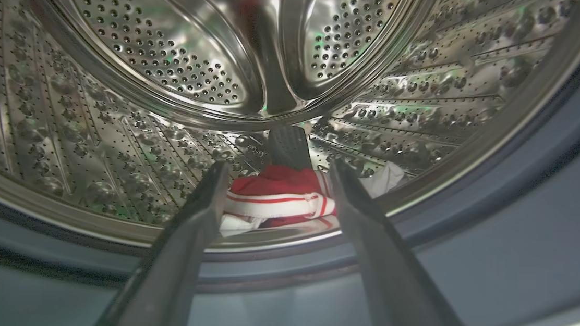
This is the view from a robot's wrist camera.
[INFO] the point at (555,193) camera range: 5.0 inches
[INFO] the point at (527,114)/the point at (542,242) closer to camera: the point at (542,242)
[INFO] the point at (514,226) distance from lens: 5.6 inches
[INFO] camera depth of the point at (518,266): 5.3 inches
[INFO] the point at (542,242)–the point at (534,274) distance: 0.6 inches
[INFO] measured depth of the point at (534,274): 5.0 inches
[INFO] direct distance the point at (555,193)–the point at (527,114): 2.1 inches
[INFO] the point at (502,276) z distance from camera: 5.4 inches
